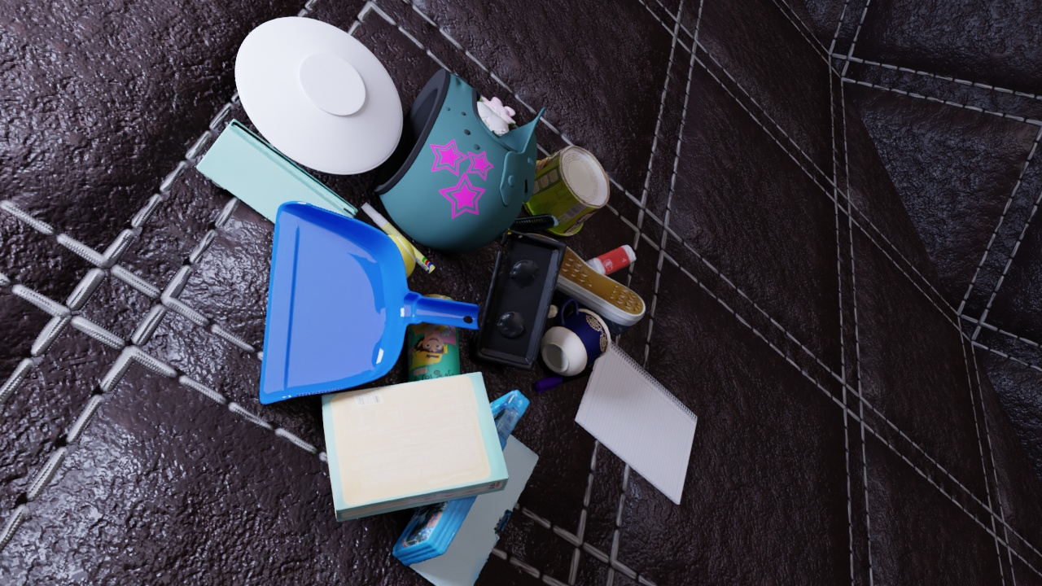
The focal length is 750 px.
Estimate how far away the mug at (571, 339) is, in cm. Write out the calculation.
Opposite edges: (593, 311), (556, 374)
Physical span across the view: about 11.2 cm
Span in pixels = sqrt((593 - 556)^2 + (374 - 311)^2) = 73 px
Depth = focal length * physical span / span in pixels = 750 * 11.2 / 73 = 115.1 cm
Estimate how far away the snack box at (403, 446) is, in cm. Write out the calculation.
Opposite edges: (327, 459), (496, 430)
Physical span across the view: about 19.8 cm
Span in pixels = sqrt((496 - 327)^2 + (459 - 430)^2) = 171 px
Depth = focal length * physical span / span in pixels = 750 * 19.8 / 171 = 86.8 cm
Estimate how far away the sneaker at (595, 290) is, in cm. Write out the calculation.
Opposite edges: (560, 262), (642, 317)
Physical span across the view: about 15.9 cm
Span in pixels = sqrt((642 - 560)^2 + (317 - 262)^2) = 99 px
Depth = focal length * physical span / span in pixels = 750 * 15.9 / 99 = 120.5 cm
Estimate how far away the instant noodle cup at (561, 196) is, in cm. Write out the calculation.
Opposite edges: (591, 153), (530, 214)
Physical span across the view: about 14.9 cm
Span in pixels = sqrt((591 - 530)^2 + (214 - 153)^2) = 86 px
Depth = focal length * physical span / span in pixels = 750 * 14.9 / 86 = 129.9 cm
